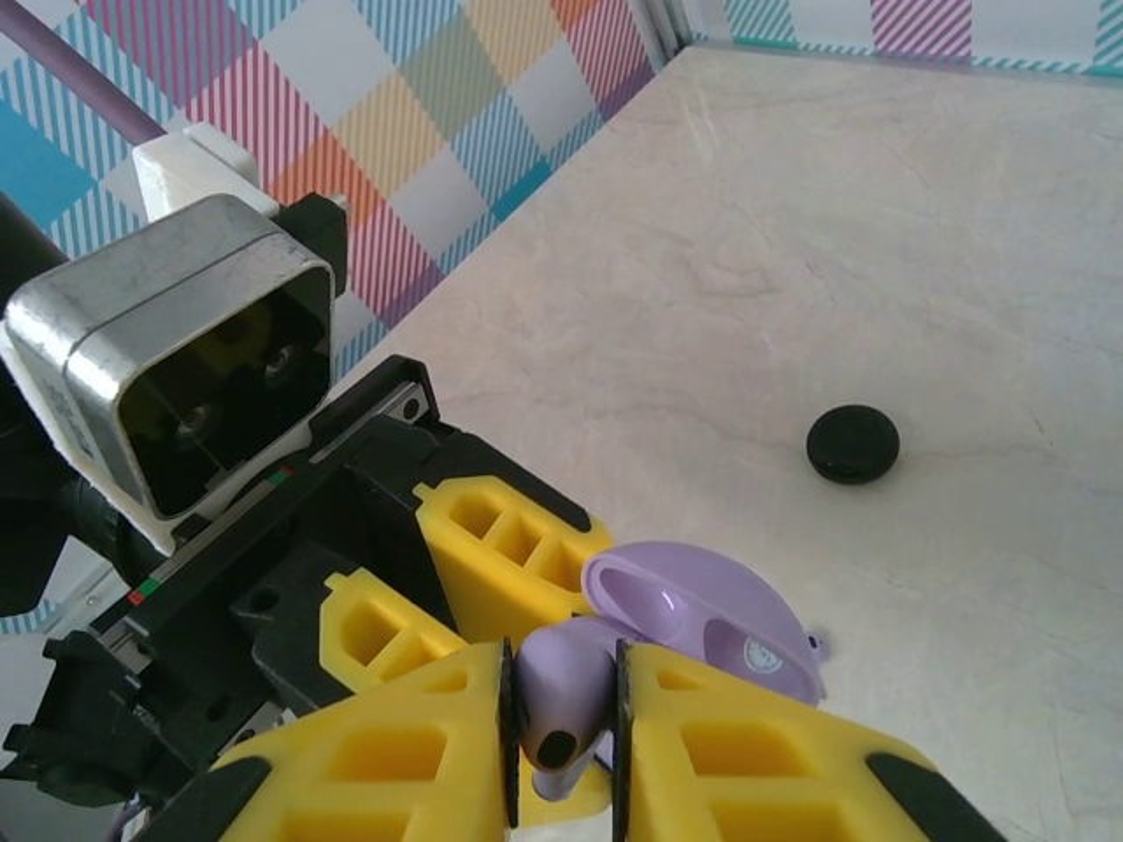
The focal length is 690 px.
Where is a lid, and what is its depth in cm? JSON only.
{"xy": [688, 597], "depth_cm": 12.2}
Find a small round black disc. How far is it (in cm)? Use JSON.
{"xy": [851, 442], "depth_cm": 38.5}
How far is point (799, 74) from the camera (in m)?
0.63
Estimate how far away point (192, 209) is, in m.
0.11
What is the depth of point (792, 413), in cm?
43.6
